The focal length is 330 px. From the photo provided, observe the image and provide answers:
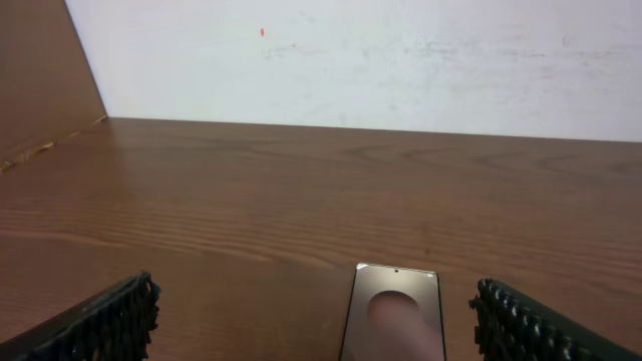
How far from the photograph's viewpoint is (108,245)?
0.350m

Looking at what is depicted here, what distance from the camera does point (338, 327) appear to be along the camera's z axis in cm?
26.7

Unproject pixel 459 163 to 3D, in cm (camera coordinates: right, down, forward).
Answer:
(20.9, -2.6, 50.0)

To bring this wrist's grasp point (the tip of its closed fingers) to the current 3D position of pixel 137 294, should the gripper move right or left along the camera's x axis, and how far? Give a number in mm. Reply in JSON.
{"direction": "left", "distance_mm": 48}

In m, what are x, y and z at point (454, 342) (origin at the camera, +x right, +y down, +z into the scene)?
(0.103, 0.127, 0.255)

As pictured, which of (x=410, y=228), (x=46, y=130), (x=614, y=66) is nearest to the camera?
(x=410, y=228)

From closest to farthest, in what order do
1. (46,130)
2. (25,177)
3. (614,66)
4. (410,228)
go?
(410,228) < (25,177) < (614,66) < (46,130)

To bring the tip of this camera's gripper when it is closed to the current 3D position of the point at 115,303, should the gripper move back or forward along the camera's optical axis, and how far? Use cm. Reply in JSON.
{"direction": "back", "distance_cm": 1.8}

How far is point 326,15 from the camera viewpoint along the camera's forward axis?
0.525 metres

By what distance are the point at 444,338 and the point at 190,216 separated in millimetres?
302

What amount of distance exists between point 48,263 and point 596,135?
0.817 meters

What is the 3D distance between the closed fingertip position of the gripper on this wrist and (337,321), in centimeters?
19.6

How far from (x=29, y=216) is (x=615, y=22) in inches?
33.15

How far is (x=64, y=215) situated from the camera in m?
0.395

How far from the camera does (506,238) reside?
14.06 inches

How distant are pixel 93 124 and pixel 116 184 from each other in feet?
0.901

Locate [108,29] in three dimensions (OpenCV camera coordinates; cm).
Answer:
(-38.9, -27.4, 58.3)

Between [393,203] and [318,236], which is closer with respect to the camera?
[318,236]

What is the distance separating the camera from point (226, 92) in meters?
0.616

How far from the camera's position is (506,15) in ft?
1.612

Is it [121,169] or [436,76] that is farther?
[436,76]

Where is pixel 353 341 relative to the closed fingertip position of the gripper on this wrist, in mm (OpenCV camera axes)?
(24, 92, 159)

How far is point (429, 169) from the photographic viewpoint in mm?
485

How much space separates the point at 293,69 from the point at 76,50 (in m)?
0.410

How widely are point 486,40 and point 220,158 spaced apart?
0.462 metres

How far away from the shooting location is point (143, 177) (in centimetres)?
46.8

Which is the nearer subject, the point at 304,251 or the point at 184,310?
the point at 184,310
